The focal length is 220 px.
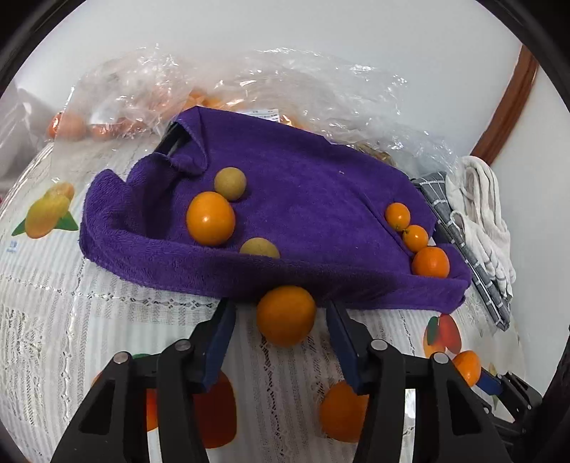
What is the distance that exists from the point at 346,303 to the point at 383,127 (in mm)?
279

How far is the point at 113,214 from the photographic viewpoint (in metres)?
0.089

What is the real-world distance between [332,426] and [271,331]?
0.065 metres

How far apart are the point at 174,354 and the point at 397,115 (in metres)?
0.393

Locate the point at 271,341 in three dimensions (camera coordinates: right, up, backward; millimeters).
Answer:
(-5, -51, -111)

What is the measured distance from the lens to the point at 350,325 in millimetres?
92

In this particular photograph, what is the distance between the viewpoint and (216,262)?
10.3cm

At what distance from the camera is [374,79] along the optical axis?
0.774 feet

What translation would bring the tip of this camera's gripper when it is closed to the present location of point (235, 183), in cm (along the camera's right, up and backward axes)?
(-3.5, 8.4, -3.1)

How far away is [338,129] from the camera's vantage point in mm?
260

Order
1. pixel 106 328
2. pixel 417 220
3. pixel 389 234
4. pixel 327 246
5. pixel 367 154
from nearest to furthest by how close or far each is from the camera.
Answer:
pixel 106 328
pixel 327 246
pixel 389 234
pixel 417 220
pixel 367 154

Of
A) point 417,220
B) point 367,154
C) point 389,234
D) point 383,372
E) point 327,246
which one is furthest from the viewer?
point 367,154

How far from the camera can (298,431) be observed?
91 mm

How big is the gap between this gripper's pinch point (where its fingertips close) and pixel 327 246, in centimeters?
7.1

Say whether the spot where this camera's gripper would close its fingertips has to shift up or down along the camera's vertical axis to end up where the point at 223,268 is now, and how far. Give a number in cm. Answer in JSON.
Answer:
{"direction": "up", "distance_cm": 2.4}

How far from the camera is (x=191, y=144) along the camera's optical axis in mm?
187

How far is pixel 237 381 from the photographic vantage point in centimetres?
10.1

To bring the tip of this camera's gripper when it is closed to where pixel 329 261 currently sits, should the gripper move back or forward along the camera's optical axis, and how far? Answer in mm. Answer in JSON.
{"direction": "forward", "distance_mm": 40}

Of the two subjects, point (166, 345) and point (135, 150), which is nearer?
point (166, 345)

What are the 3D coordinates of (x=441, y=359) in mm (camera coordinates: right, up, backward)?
(64, -45, -62)

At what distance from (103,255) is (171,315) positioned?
0.177 ft

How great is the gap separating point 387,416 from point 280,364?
80mm

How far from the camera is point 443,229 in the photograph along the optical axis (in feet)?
0.997

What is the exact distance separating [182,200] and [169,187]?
0.017 metres

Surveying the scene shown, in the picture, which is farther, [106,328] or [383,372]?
[106,328]

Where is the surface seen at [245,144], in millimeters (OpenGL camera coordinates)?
(-42, 120, -235)

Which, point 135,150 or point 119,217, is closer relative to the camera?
point 119,217
